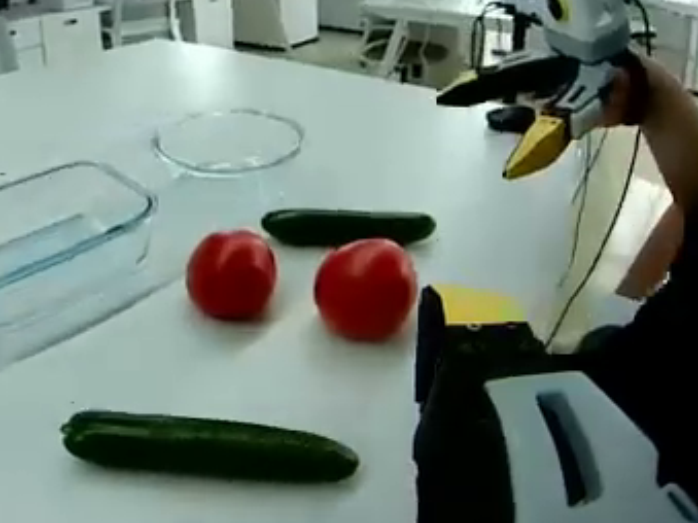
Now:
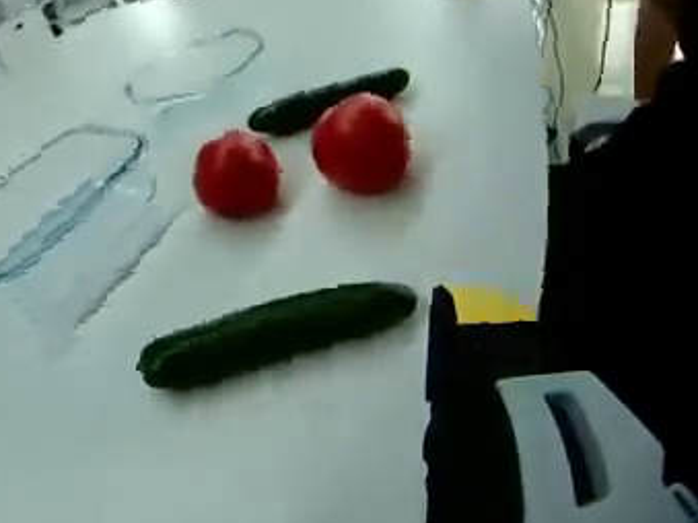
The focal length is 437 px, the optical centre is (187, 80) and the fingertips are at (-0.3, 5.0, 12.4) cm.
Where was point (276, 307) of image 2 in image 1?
[217, 427]
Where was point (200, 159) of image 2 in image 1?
[203, 247]
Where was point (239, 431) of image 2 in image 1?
out of view
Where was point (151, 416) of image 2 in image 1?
[59, 481]
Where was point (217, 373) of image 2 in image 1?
[139, 465]
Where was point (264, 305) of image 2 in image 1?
[206, 421]
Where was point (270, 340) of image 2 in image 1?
[201, 455]
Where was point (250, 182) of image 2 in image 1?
[244, 289]
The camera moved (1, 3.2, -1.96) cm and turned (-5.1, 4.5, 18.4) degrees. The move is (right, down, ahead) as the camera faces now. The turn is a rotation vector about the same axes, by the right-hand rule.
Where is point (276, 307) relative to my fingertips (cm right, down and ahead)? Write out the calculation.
In image 1: (217, 427)
Lens distortion: too large to triangulate
Depth ≈ 22.0 cm
Right of the camera ≈ 5.0 cm
Down from the camera ≈ 12.8 cm
Offset = (right, down, depth) − fingertips = (5.0, 12.8, 22.0) − (-0.3, 5.0, 12.4) = (5.3, 7.8, 9.6) cm
Would closing now pinch that exact spot? no
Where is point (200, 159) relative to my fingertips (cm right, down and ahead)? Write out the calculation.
In image 1: (203, 247)
Lens distortion: too large to triangulate
Depth ≈ 34.7 cm
Right of the camera = (x − centre x) × depth ÷ focal length = (200 − 187) × 34.7 ÷ 437 = 1.0 cm
Down from the camera = (y − centre y) × depth ÷ focal length = (159 − 80) × 34.7 ÷ 437 = 6.3 cm
Offset = (right, down, depth) − fingertips = (1.0, 6.3, 34.7) − (-0.3, 5.0, 12.4) = (1.3, 1.3, 22.3) cm
Would closing now pinch that exact spot? no
